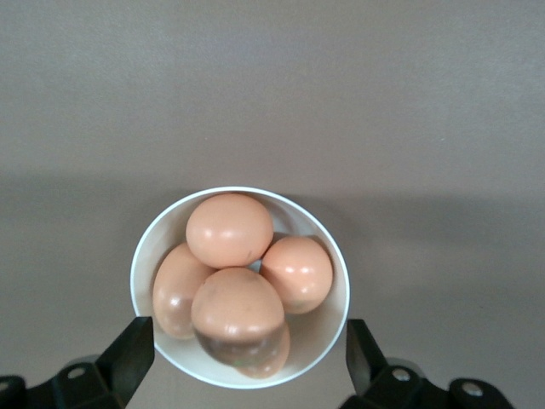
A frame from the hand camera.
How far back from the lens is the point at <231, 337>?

Somewhere near 14.8 cm.

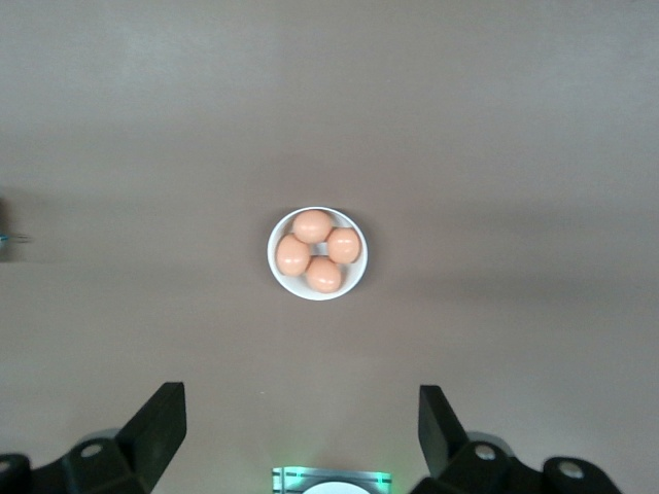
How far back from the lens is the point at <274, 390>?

Somewhere near 60.4 cm.

